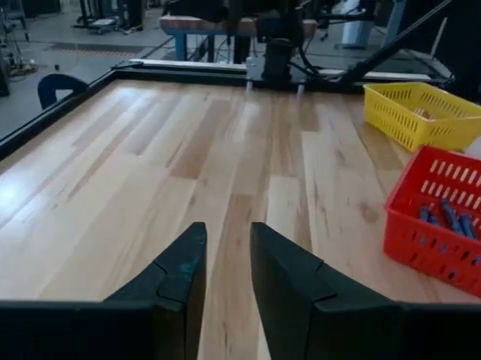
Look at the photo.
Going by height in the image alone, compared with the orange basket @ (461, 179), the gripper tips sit lower.
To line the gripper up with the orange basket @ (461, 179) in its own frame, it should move 271 millimetres right and 60 millimetres down.
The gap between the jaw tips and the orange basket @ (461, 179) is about 362 millimetres.
